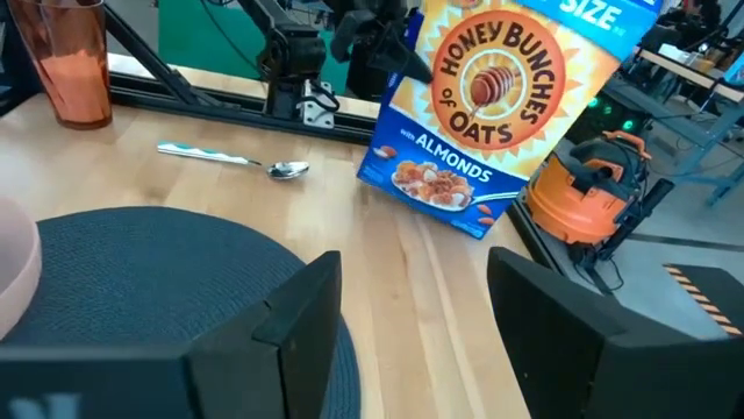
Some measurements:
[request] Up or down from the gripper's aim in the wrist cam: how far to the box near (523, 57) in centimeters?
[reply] Nudge it 6.1 centimeters up.
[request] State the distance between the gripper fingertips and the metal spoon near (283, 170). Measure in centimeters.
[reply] Approximately 43.5 centimeters.
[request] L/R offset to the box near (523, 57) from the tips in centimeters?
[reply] Probably 14.3 centimeters to the right.
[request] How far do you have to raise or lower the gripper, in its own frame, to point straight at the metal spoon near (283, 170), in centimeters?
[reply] Move 8.2 centimeters down.
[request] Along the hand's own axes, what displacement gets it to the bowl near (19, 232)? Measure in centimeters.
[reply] Move the gripper 28.7 centimeters to the left, 6.8 centimeters down and 17.4 centimeters forward.
